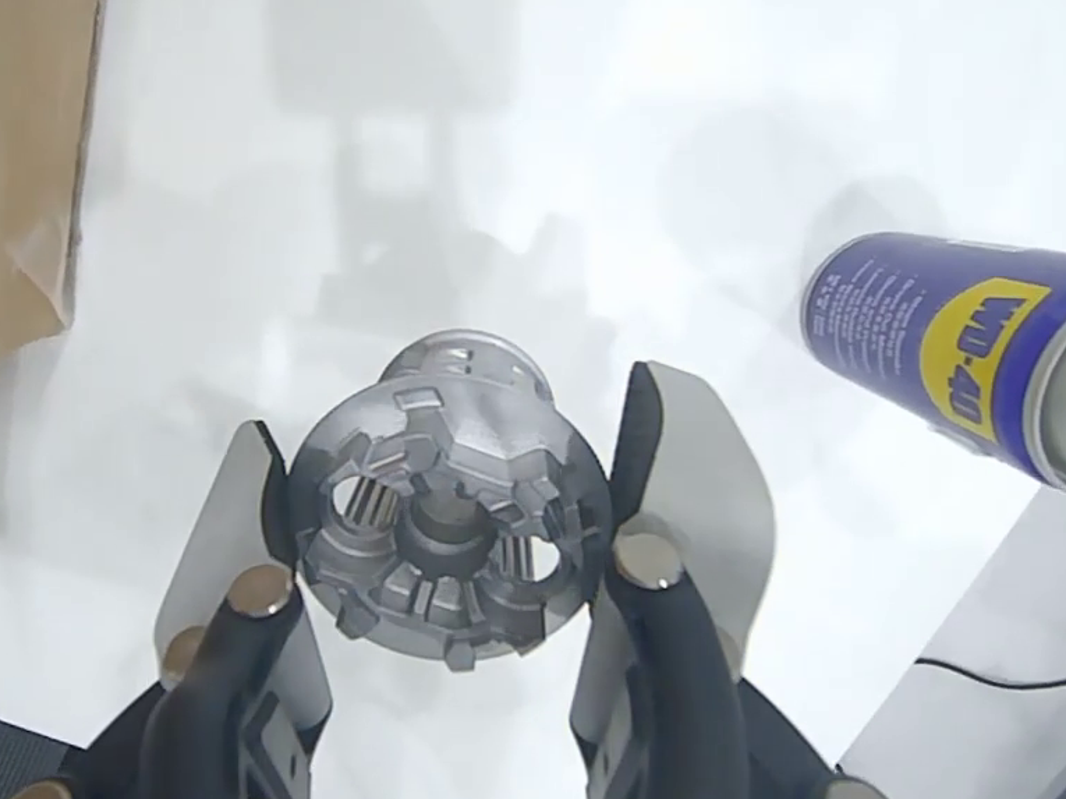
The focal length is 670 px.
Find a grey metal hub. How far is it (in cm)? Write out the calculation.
Location: (447, 508)
Edge pixels: (360, 393), (545, 636)
Size in the image = √((545 − 360)² + (636 − 393)²) = 305 px
True size ≈ 5.1 cm
Distance = focal length × true size ÷ size in the image = 670 × 5.1 ÷ 305 = 11.2 cm
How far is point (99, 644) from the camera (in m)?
0.253
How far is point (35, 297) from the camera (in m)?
0.188
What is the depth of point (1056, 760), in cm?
101.0
